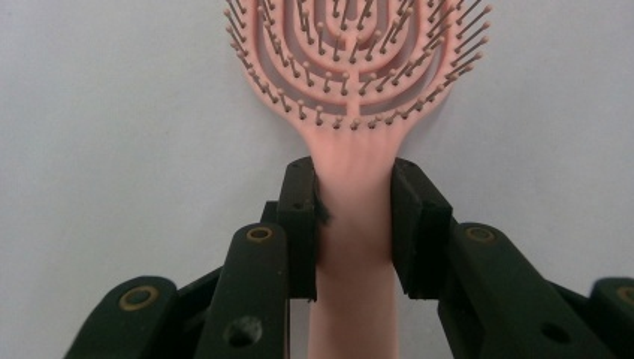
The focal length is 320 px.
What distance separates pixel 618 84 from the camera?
106 millimetres

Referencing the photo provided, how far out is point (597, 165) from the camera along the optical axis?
0.353 feet

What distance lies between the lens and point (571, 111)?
0.107 meters

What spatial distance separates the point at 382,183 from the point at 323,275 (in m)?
0.033

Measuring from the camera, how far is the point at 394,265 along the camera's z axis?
95 mm

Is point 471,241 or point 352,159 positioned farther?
point 352,159

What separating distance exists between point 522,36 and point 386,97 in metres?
0.056

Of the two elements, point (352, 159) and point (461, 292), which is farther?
point (352, 159)

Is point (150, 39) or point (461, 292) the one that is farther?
point (150, 39)

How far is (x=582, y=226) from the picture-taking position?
0.356 feet

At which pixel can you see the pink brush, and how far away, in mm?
(358, 90), 94 mm

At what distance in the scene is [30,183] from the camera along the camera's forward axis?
0.116 m

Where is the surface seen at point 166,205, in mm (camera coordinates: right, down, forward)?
(-53, 10, 115)

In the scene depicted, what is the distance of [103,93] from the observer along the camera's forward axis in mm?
114

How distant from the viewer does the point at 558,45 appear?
0.107m

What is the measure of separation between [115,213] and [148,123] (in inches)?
1.35

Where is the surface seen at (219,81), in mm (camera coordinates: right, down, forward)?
(-34, -34, 112)

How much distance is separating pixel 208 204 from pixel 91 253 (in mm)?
47
